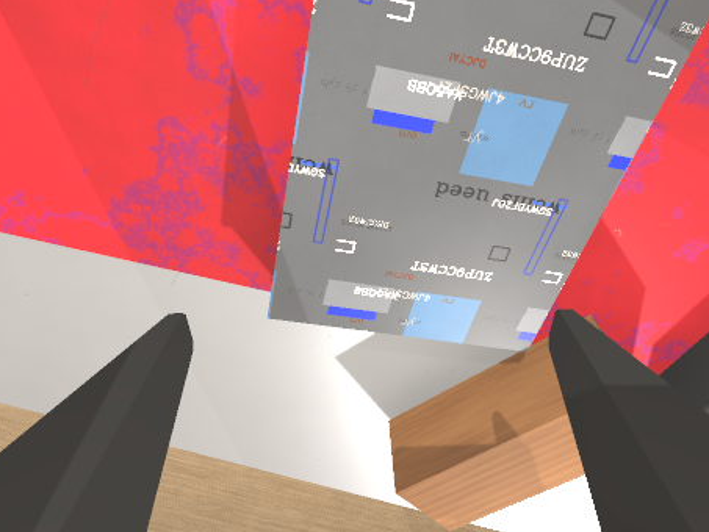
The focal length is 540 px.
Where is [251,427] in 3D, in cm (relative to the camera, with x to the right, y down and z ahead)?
(-6.1, 9.6, 31.9)

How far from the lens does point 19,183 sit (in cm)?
21.8

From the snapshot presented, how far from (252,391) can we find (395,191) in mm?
158

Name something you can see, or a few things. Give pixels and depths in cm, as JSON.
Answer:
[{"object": "block", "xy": [487, 442], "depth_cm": 26.3}, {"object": "book", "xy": [471, 132], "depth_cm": 18.5}]

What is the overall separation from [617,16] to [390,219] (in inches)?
3.88

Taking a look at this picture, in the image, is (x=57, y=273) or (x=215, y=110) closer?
(x=215, y=110)

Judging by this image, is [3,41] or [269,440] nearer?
[3,41]

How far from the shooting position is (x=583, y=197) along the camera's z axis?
202 millimetres

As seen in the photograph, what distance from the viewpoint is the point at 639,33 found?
167mm

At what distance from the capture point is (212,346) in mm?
278

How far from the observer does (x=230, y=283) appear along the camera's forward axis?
0.254m

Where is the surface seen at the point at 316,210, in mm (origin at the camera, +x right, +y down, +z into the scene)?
(-14, -21, 202)

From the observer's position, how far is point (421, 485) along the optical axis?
0.277m

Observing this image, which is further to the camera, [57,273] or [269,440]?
[269,440]

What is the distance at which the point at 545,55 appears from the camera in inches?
6.68

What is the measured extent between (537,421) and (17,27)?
0.263 metres

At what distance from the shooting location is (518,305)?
0.765ft

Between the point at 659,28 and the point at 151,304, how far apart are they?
0.769 ft
